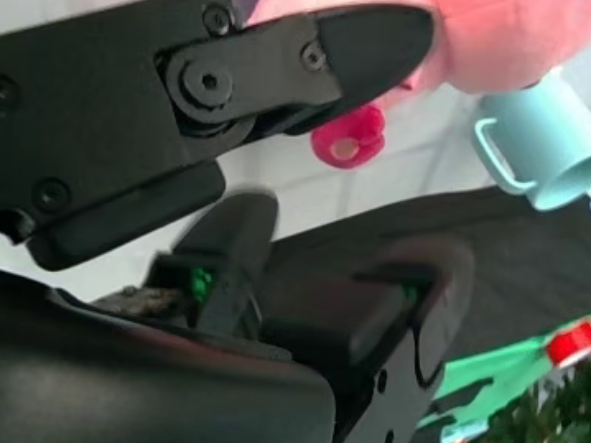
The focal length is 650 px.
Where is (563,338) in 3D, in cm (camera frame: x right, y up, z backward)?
(44.0, -19.2, -102.8)

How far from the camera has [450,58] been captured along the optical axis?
11.23 inches

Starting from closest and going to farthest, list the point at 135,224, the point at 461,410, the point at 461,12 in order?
1. the point at 135,224
2. the point at 461,12
3. the point at 461,410

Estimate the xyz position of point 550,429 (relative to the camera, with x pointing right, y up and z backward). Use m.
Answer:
(1.580, -1.288, -3.875)

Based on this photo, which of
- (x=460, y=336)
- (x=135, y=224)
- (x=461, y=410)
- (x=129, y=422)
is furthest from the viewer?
(x=461, y=410)

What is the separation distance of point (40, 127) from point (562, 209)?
1.110 meters

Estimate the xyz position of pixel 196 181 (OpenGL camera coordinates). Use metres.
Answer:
(-0.014, 0.006, -0.093)

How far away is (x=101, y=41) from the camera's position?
81 mm

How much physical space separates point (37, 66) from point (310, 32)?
0.133ft

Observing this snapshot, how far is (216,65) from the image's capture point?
0.291ft

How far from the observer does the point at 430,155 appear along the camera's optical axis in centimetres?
56.3

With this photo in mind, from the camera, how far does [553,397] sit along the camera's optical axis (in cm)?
401.9

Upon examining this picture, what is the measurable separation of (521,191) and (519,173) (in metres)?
0.017

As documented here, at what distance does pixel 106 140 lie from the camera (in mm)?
80

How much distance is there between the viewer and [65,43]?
0.258ft

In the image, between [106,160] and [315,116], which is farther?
[315,116]

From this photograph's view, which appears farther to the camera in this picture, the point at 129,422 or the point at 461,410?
the point at 461,410

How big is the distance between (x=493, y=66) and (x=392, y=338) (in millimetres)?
194

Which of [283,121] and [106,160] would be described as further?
[283,121]

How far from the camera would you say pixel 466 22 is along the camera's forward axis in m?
0.267

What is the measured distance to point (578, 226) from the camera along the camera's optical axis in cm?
107.2

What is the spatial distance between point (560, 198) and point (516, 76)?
0.786ft
